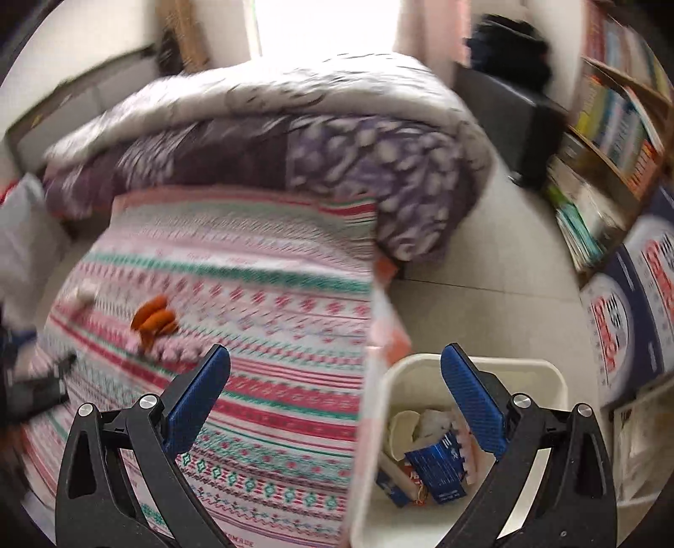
Operator: Estimate depth: the spot at pixel (490, 79). In millimeters, please. Return JSON.
Robot: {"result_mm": 887}
Operator: Am I right that the spot at pixel (284, 219) is closer to the camera than the spot at pixel (295, 311), or not? Return JSON.
Robot: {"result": false}
Operator: what depth is the spot at pixel (310, 370) at
In millimeters, please. Return JSON.
Robot: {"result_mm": 236}
Operator: Could you work out the distance between the spot at pixel (284, 219) and the spot at pixel (490, 79) (millimeters)? Return JSON.
Robot: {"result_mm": 1389}
